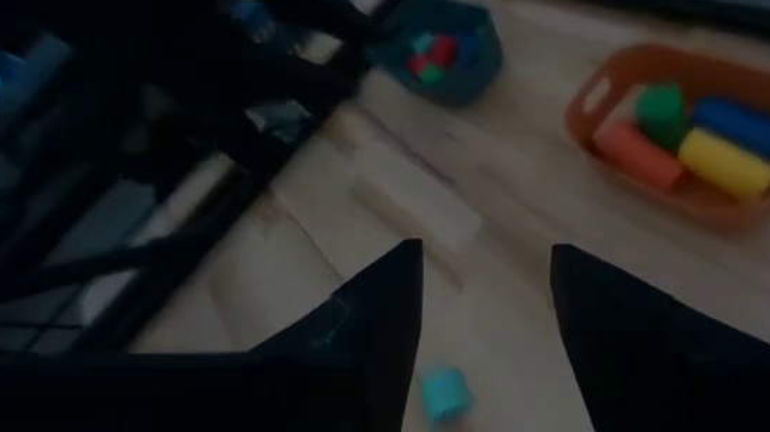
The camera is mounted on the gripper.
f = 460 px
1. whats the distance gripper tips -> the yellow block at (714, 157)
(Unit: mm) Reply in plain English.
The distance from the fingertips to the yellow block at (714, 157) is 270 mm.
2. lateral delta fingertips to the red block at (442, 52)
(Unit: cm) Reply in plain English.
I need to move sideways to line up with the red block at (442, 52), and the move is 1.8 cm to the left.
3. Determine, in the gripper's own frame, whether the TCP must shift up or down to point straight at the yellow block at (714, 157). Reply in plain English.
In the end effector's frame, the vertical direction toward the yellow block at (714, 157) is down.
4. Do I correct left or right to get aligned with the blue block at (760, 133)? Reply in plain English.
With respect to the fingers, the blue block at (760, 133) is located on the right.
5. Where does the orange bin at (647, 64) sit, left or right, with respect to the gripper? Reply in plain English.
From the hand's current position, the orange bin at (647, 64) is to the right.
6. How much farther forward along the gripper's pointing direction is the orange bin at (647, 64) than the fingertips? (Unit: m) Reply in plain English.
The forward distance from the fingertips along the tool axis to the orange bin at (647, 64) is 0.280 m.
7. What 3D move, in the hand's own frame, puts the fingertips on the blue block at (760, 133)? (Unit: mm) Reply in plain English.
The fingertips will meet the blue block at (760, 133) after a gripper-frame move of 199 mm to the right, 22 mm down and 204 mm forward.
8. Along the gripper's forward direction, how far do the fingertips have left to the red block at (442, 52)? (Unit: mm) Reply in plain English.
For the fingertips to be even with the red block at (442, 52), the arm must advance 429 mm.
